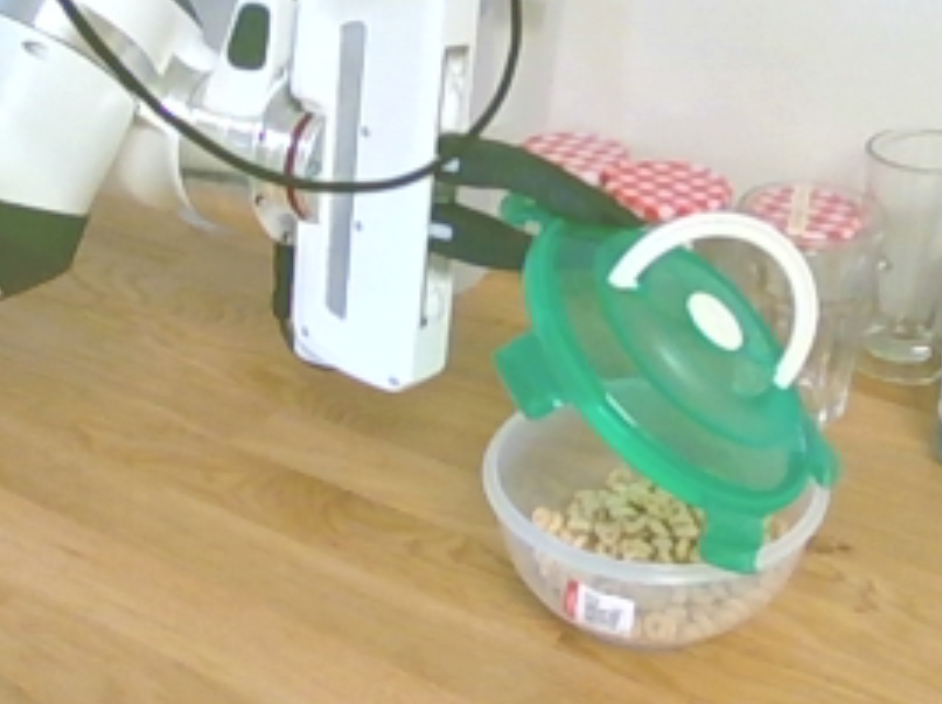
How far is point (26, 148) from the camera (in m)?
0.594
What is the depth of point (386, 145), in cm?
63.5
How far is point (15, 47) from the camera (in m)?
0.595
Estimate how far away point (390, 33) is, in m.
0.619
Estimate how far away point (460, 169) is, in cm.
62.8
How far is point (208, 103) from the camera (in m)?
0.657
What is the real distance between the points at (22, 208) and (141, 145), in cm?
9.8
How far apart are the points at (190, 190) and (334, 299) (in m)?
0.087
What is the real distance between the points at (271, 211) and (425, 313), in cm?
8.9
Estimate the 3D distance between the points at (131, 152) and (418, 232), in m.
0.157
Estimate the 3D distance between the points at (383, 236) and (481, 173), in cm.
6.0
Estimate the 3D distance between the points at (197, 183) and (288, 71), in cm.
7.4
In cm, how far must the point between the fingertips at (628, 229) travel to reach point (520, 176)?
5.4
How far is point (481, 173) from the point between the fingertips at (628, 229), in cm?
7.2
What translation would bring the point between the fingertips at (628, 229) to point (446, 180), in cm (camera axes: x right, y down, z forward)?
-8.1, -2.5, 2.6
